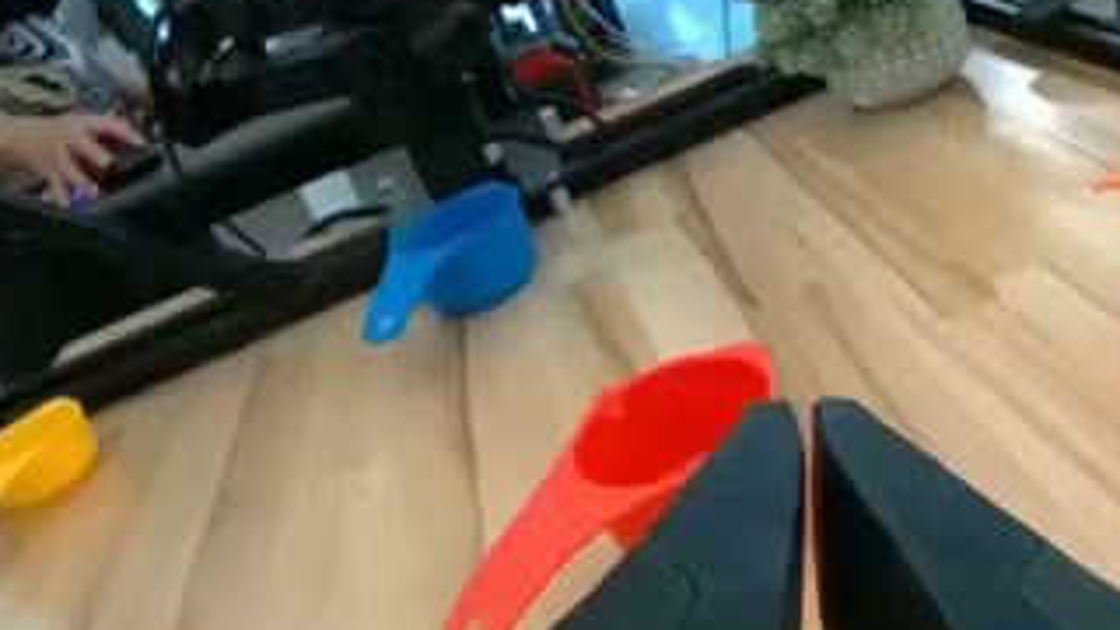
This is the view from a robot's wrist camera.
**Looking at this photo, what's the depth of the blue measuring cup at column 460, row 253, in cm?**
about 62.8 cm

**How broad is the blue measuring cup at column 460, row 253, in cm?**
about 8.8 cm

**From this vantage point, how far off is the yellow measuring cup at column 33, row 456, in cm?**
about 63.0 cm

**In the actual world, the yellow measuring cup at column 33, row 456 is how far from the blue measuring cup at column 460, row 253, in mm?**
about 266 mm

